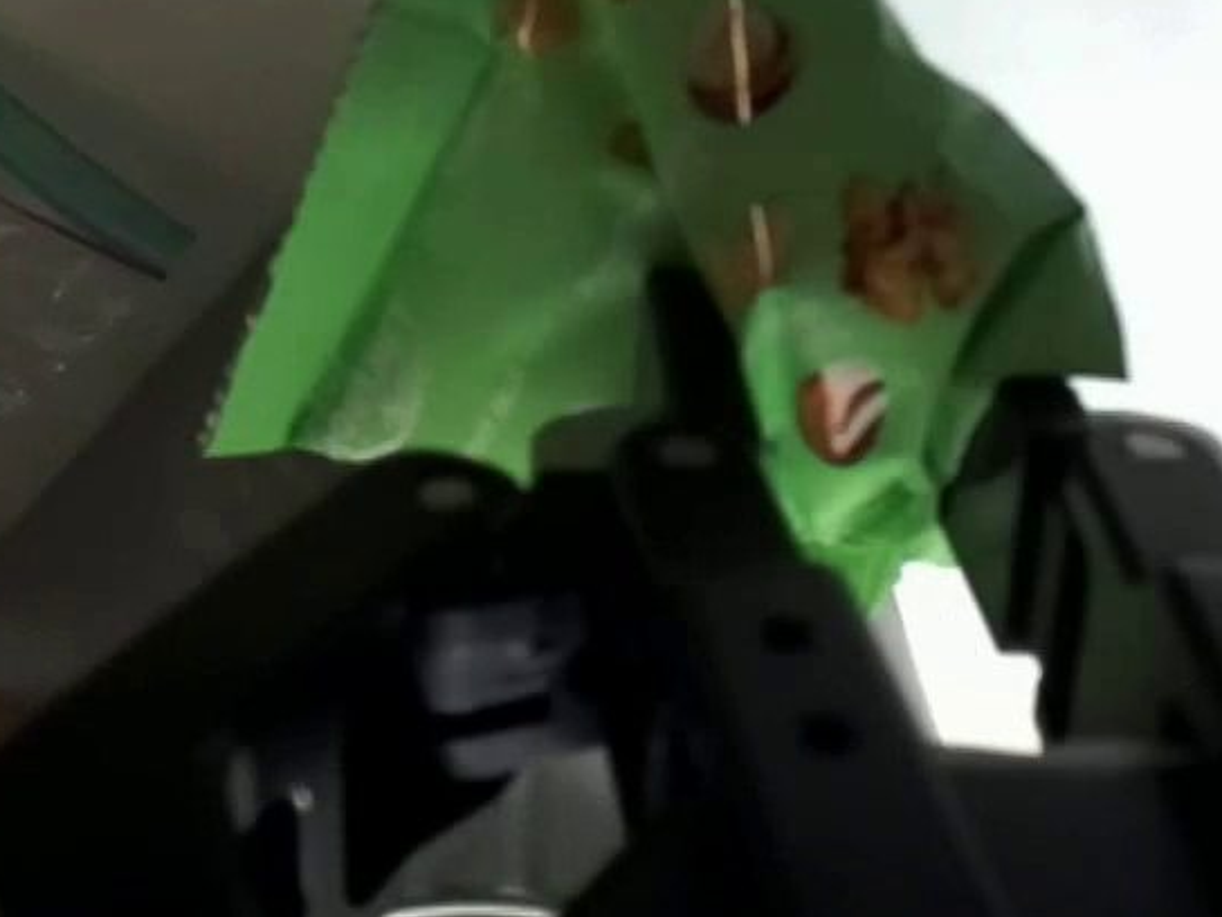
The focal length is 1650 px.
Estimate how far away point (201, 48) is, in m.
0.358
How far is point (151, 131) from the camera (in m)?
0.367
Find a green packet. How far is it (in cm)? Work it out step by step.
Pixel: (531, 151)
Endpoints: (368, 29), (1119, 323)
Size in pixels = √((1119 - 368)² + (323 - 29)²) = 806 px
True size ≈ 7.8 cm
Depth = focal length · true size / size in pixels = 1650 · 7.8 / 806 = 16.0 cm
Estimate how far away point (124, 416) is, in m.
0.397
